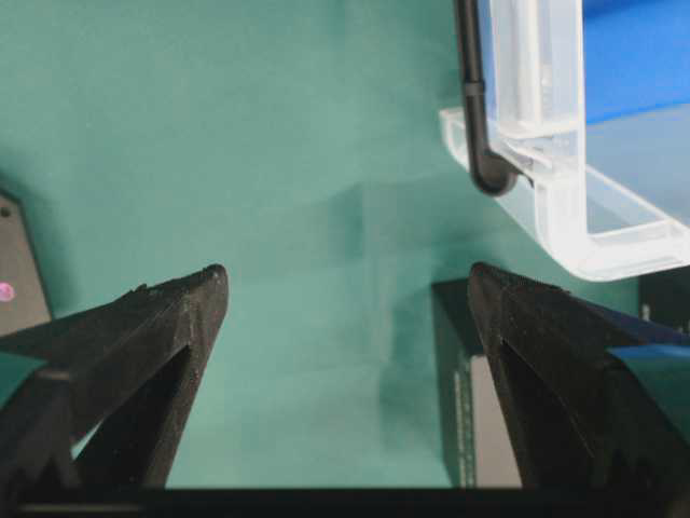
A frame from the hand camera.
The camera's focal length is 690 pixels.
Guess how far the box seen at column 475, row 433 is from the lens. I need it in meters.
0.356 m.
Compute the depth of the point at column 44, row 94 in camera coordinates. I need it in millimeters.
348 mm.
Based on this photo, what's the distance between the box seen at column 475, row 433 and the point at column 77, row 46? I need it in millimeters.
282 mm.
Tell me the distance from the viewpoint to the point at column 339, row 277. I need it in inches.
16.1 in.
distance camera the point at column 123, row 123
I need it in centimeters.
35.8 cm.
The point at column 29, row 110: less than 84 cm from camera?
Yes.
